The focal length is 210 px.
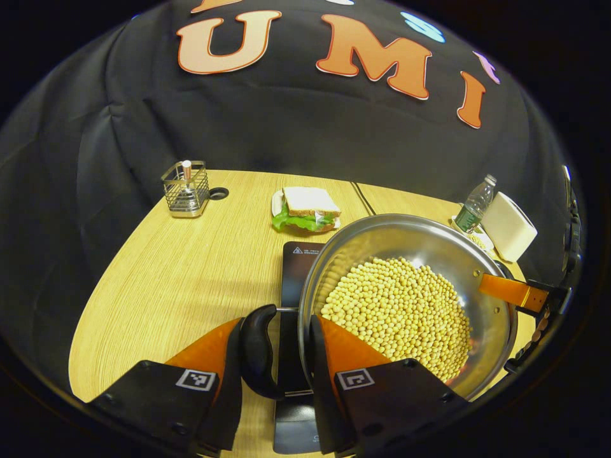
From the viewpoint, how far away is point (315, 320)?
0.139 meters

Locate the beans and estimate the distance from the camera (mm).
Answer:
(398, 312), 212 mm

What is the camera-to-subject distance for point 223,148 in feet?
1.742

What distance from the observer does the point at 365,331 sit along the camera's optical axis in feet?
0.625

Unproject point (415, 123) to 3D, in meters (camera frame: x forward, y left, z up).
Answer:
(0.433, -0.323, 0.328)

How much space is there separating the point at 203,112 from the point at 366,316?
64.6 centimetres

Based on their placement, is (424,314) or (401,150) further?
(401,150)

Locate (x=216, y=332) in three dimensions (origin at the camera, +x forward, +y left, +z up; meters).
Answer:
(0.111, 0.057, -0.080)

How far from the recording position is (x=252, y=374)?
0.091 metres

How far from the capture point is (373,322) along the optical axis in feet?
0.655

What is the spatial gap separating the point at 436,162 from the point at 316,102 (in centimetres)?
40.1

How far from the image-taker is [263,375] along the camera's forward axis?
0.304 feet

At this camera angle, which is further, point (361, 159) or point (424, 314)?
point (361, 159)

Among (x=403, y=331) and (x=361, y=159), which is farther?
(x=361, y=159)

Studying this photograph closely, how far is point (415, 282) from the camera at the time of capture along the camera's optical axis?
0.820 feet

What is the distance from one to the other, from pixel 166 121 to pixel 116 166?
0.262m

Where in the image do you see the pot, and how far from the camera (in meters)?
[408, 286], 0.245 meters

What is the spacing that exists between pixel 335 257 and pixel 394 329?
0.124m

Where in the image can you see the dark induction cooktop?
(295, 254)

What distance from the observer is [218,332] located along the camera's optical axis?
11.2 cm

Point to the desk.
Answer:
(172, 280)
